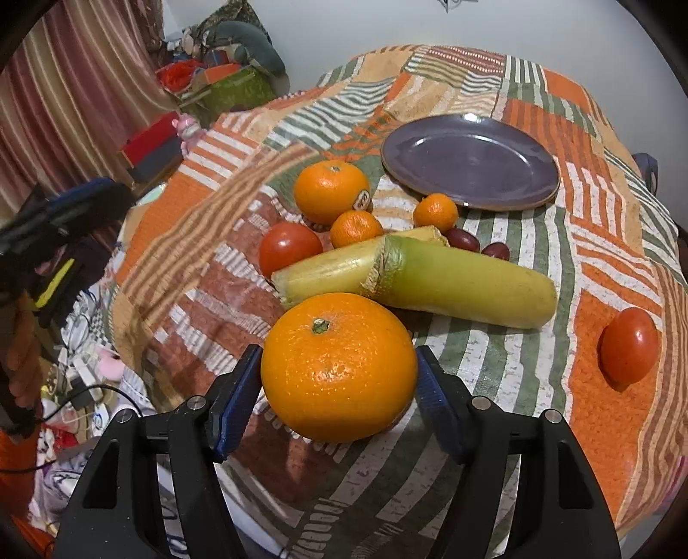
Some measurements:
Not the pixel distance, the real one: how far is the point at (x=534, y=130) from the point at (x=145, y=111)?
72.1 in

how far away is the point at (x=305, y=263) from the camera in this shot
6.1 in

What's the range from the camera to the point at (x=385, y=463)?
3.7 in

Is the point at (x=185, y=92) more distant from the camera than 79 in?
No

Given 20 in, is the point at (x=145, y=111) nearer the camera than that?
No

